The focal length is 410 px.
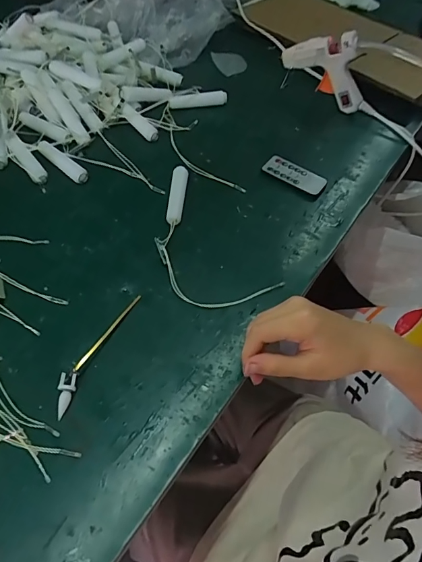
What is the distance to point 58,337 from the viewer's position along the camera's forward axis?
1.302 feet

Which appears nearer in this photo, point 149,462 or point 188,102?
point 149,462

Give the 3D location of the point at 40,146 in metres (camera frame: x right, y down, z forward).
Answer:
(-0.227, -0.179, 0.543)

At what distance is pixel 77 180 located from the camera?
52.0 cm

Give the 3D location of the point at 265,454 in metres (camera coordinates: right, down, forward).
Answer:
(0.082, 0.258, 0.608)

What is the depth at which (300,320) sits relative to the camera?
0.321 meters

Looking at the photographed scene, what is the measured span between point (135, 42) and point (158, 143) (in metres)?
0.237

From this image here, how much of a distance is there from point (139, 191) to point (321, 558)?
434 millimetres

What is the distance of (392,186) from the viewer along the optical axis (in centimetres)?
69.4

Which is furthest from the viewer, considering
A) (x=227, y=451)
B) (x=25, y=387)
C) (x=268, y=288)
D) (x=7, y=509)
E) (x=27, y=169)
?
(x=227, y=451)

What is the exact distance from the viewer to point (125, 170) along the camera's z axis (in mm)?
546

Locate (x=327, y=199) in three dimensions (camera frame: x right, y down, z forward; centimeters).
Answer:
(15.4, -10.7, 53.7)

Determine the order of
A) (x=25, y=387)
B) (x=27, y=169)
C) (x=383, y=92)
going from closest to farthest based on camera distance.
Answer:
(x=25, y=387) → (x=27, y=169) → (x=383, y=92)

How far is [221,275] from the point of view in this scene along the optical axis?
45.2 centimetres

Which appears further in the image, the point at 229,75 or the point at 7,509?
the point at 229,75

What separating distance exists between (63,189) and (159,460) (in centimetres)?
34.9

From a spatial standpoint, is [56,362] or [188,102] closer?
[56,362]

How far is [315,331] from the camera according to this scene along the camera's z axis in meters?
0.321

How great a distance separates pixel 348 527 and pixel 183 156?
0.478 metres

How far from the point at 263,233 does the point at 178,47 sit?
448 mm

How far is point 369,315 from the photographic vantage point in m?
0.790

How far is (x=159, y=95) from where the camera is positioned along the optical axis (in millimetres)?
630

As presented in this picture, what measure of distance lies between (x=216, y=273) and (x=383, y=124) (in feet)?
1.373
